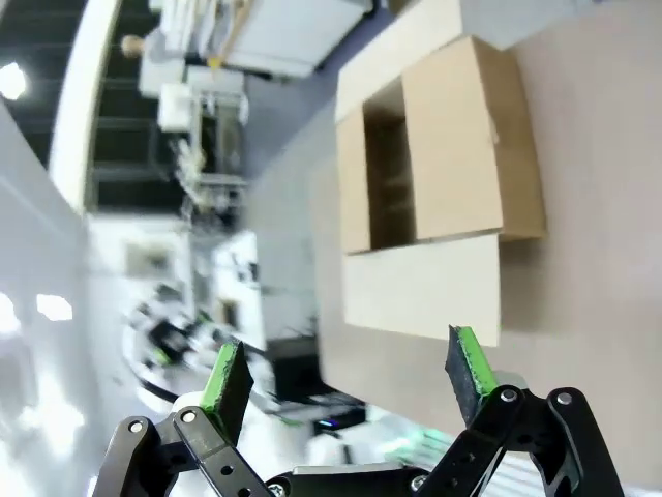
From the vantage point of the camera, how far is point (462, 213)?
423 millimetres

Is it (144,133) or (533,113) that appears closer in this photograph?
(533,113)

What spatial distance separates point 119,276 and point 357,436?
4889 millimetres

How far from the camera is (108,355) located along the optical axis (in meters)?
4.384

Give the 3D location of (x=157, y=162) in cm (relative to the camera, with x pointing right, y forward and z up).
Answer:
(-254.7, 500.6, 137.4)

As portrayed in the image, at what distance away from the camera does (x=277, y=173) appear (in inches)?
146.08

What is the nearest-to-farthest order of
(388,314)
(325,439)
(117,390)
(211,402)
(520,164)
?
(211,402) → (520,164) → (388,314) → (325,439) → (117,390)

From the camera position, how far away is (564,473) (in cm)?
7.3

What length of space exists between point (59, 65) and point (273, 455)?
17.494 ft

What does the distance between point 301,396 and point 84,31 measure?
5.476m

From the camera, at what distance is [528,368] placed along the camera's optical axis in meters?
0.448

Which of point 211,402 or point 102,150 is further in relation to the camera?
point 102,150

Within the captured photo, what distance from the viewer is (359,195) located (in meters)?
0.629

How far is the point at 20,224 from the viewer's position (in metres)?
2.571

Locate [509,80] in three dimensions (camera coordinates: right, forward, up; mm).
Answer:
(232, 419, 230)

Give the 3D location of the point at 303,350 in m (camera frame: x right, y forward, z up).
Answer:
(-0.157, 2.046, -0.523)

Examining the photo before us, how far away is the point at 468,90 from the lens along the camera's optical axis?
0.398 meters

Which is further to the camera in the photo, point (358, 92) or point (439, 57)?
point (358, 92)

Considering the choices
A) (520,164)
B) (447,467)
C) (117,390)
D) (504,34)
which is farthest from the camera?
(117,390)

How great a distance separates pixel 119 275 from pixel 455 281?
17.549 ft

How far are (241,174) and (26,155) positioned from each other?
2.987m

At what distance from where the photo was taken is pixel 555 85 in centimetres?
39.0

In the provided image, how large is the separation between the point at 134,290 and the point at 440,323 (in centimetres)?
519.4
